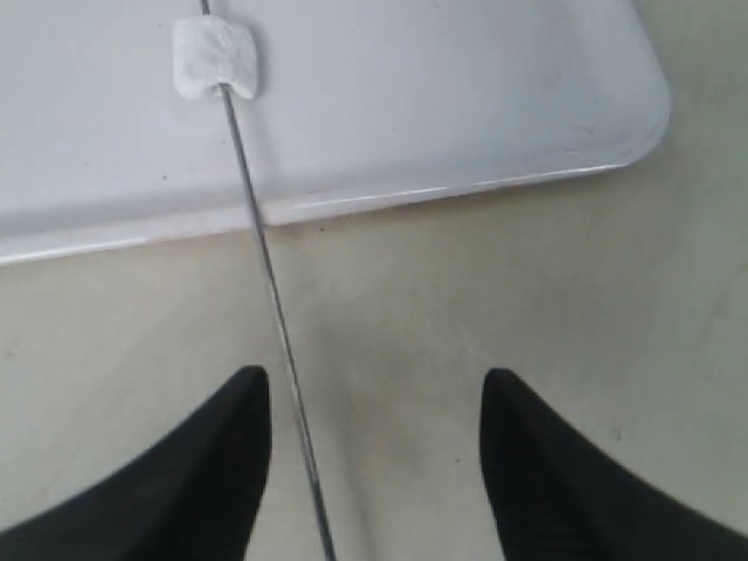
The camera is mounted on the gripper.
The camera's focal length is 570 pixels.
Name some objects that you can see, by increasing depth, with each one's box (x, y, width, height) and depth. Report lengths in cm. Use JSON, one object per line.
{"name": "white foam piece", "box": [173, 15, 85, 84], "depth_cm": 18.0}
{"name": "white plastic tray", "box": [0, 0, 670, 262], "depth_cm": 18.4}

